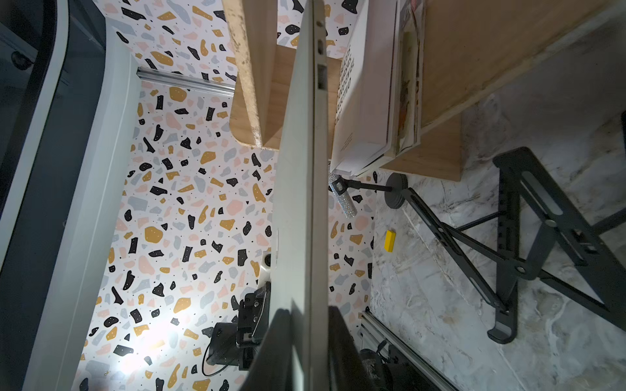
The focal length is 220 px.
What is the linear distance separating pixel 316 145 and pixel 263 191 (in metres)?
0.792

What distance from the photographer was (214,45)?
68.0 cm

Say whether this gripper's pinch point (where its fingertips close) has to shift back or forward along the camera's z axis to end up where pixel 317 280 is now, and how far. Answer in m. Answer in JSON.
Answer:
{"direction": "back", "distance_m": 0.018}

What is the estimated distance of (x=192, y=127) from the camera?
0.845m

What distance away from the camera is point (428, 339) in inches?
19.38

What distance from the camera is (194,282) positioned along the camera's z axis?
0.782 m

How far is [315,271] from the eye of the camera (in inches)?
3.08

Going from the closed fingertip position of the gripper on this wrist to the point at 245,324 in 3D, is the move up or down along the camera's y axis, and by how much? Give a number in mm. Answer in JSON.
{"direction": "down", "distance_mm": 134}

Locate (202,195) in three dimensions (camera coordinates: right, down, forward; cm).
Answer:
(-40.0, 0.3, 82.8)

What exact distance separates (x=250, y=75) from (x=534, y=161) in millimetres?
262

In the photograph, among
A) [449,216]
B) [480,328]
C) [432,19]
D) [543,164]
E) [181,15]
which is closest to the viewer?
[432,19]

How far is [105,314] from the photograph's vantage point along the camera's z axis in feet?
2.384

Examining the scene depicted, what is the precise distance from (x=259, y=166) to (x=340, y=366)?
843 millimetres

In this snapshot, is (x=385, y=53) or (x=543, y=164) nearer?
(x=385, y=53)

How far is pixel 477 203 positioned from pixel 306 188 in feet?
1.510

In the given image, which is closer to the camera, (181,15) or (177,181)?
(181,15)

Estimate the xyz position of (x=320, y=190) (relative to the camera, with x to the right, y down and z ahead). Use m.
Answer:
(0.005, -0.001, 0.084)

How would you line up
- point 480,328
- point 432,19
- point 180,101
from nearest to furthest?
point 432,19 < point 480,328 < point 180,101

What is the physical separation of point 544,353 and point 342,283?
0.601m

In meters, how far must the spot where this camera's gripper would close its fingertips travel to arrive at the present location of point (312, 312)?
0.024

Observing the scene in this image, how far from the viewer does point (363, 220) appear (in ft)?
2.906

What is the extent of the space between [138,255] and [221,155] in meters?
0.437

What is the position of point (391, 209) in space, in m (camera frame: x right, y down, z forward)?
(0.273, 0.046, 0.727)

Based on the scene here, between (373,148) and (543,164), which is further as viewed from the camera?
(543,164)

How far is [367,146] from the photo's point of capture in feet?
0.926

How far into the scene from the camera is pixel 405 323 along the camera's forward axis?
0.581 meters

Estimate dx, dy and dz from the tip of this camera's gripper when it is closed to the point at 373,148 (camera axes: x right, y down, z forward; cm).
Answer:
(8.4, -10.7, 19.1)
